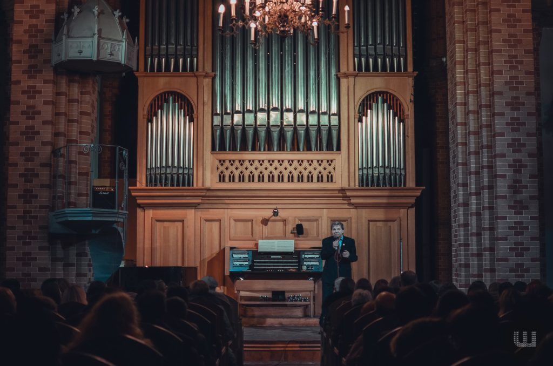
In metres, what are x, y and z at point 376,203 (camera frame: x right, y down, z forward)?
(1.99, 0.41, 15.12)

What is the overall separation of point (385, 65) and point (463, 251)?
17.2 ft

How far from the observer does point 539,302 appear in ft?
17.9

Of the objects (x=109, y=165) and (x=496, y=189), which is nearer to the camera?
(x=496, y=189)

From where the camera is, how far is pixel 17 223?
1164 cm

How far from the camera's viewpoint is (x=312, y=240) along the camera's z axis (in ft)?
49.8

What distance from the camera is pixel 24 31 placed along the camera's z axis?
11961mm

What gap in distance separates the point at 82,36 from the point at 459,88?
587cm

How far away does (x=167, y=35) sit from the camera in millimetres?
15703

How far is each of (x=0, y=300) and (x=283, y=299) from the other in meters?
9.14

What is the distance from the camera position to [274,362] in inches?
408

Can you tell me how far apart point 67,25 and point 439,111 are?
8533 millimetres

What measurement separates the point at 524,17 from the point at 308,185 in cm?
543

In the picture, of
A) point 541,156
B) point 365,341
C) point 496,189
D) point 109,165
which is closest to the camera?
point 365,341

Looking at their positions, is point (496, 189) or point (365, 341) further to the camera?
point (496, 189)

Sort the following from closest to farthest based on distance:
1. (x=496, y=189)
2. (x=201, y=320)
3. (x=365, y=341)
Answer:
(x=365, y=341)
(x=201, y=320)
(x=496, y=189)

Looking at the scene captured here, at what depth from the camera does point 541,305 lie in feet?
17.7

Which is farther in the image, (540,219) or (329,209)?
(329,209)

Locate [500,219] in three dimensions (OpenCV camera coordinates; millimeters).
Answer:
(3315, 548, 11234)

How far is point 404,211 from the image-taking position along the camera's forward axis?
15.2 metres

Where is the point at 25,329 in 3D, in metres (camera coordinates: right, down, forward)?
(-1.11, 0.65, 3.34)

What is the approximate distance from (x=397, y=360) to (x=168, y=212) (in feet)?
37.4

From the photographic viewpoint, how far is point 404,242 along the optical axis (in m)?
15.1
